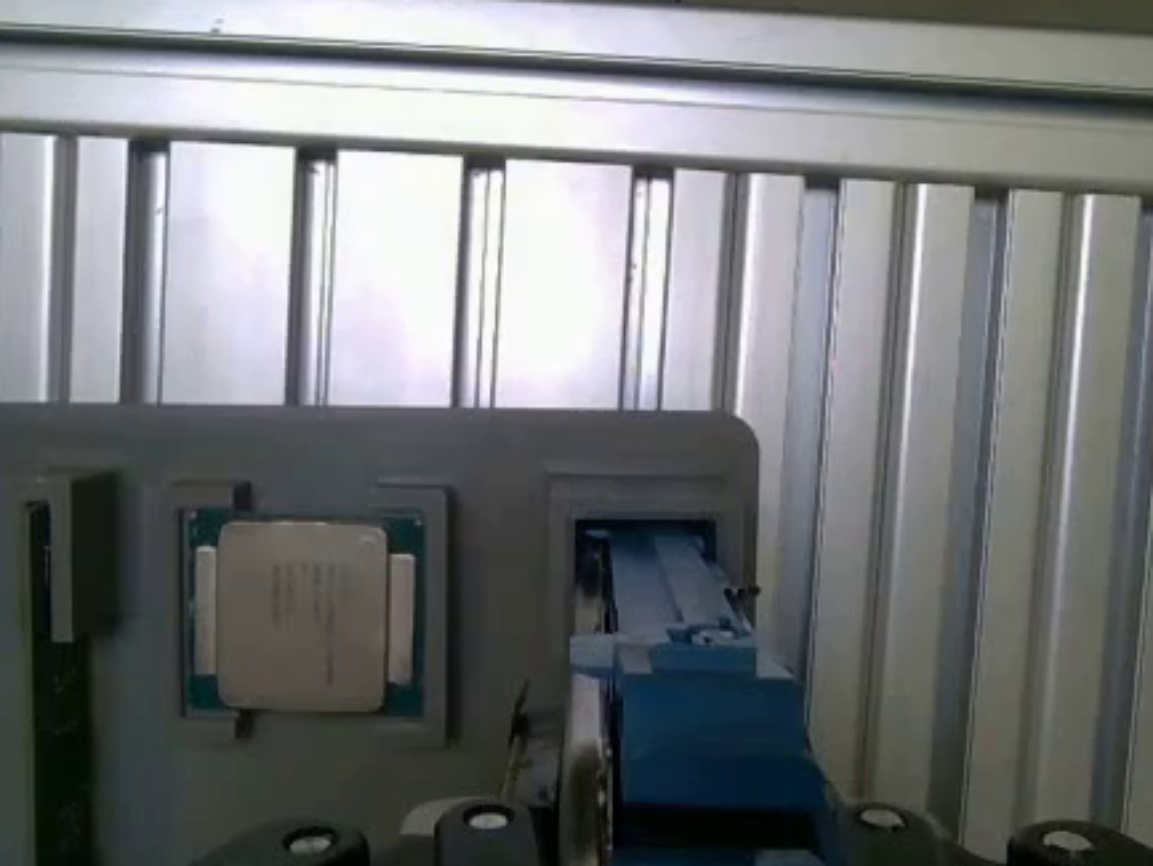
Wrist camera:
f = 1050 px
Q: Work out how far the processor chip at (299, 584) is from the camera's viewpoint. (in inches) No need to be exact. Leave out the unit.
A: 9
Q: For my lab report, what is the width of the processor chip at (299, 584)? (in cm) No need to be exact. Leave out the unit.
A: 4
